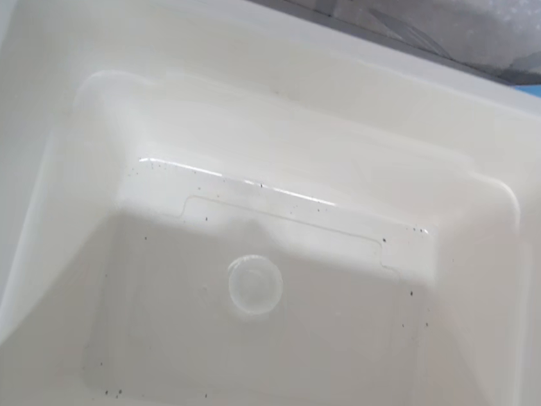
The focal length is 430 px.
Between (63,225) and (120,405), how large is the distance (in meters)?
0.138

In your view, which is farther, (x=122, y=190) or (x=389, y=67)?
(x=122, y=190)

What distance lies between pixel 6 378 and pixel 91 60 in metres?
0.165

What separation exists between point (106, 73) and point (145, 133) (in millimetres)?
85

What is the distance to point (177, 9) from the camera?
21.8cm

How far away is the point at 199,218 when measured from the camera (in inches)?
14.40

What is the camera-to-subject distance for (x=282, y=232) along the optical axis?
1.214ft

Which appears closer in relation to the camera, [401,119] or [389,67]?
[389,67]

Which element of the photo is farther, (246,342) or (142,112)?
(246,342)

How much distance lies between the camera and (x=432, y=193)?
327mm

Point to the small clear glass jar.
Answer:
(254, 284)

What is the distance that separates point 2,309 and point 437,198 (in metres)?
0.293

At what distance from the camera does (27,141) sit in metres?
0.230

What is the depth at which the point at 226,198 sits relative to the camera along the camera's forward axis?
37.3 centimetres

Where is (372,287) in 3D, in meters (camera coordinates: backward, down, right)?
(-0.367, 0.070, 0.091)

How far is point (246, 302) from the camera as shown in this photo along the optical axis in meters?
0.352

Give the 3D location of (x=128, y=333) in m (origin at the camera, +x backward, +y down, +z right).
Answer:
(-0.338, 0.096, -0.109)

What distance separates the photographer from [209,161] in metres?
0.371
